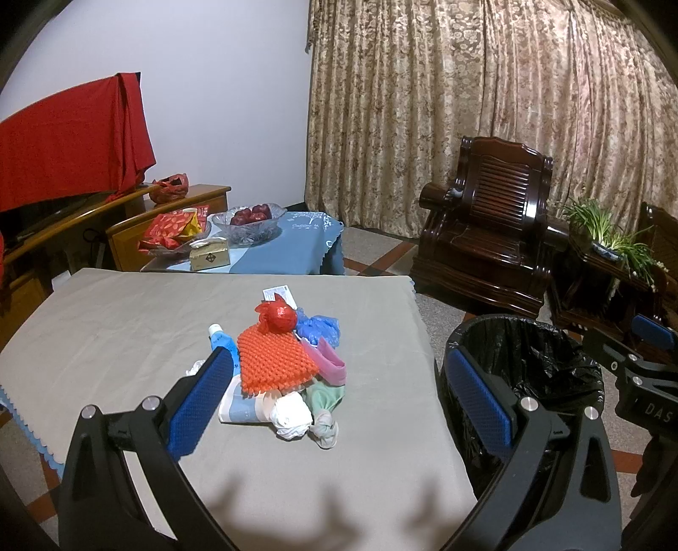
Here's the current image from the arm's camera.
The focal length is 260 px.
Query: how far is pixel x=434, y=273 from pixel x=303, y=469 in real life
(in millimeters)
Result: ~1300 mm
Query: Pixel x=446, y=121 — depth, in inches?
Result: ~65.5 in
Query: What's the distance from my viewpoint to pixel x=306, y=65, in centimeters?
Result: ~201.3 cm
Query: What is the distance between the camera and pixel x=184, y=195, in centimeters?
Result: ~126.0 cm
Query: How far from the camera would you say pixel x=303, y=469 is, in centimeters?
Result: ~25.3 cm
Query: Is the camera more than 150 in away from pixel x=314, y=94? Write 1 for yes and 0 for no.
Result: 0
